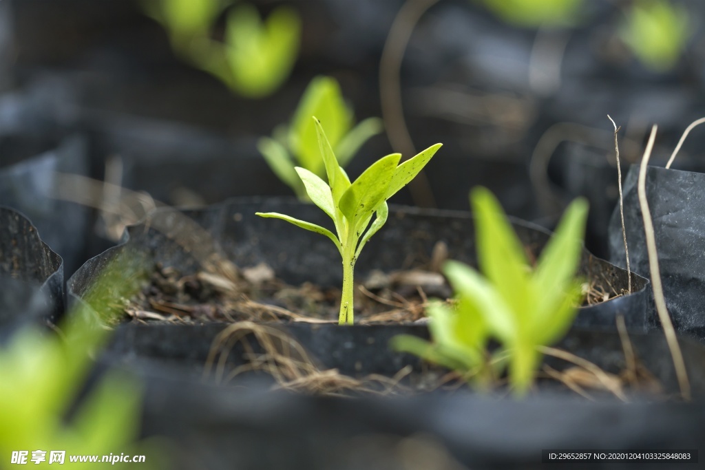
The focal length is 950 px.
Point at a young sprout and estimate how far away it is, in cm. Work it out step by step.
Pixel: (507, 296)
Opposite edges: (451, 368), (580, 200)
Size in the image = sqrt((580 - 451)^2 + (368 - 200)^2) = 212 px
Real size: about 4.1 cm
Distance from the camera = focal length * real size / size in the image = 950 * 4.1 / 212 = 18.4 cm
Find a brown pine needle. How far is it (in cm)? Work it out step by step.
Pixel: (657, 279)
Opposite edges: (651, 129), (685, 400)
Size in the image = sqrt((685 - 651)^2 + (400 - 129)^2) = 273 px
Real size: about 5.9 cm
Distance from the camera = focal length * real size / size in the image = 950 * 5.9 / 273 = 20.5 cm
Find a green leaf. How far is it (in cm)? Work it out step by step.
Pixel: (501, 253)
Opposite edges: (478, 186), (524, 319)
Size in the image = sqrt((524 - 478)^2 + (319 - 186)^2) = 141 px
Real size: about 2.7 cm
Distance from the camera = focal length * real size / size in the image = 950 * 2.7 / 141 = 18.2 cm
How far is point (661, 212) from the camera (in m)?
0.233
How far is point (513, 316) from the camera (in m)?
0.184
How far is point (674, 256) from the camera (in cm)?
23.3
